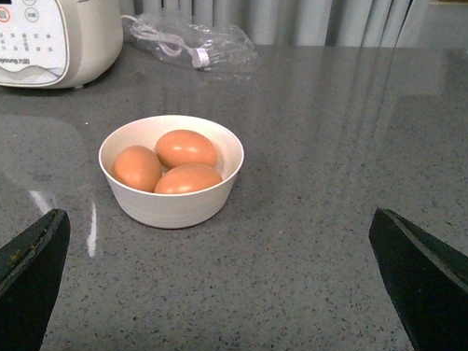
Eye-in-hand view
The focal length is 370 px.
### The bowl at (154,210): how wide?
My estimate is 11.0 cm.

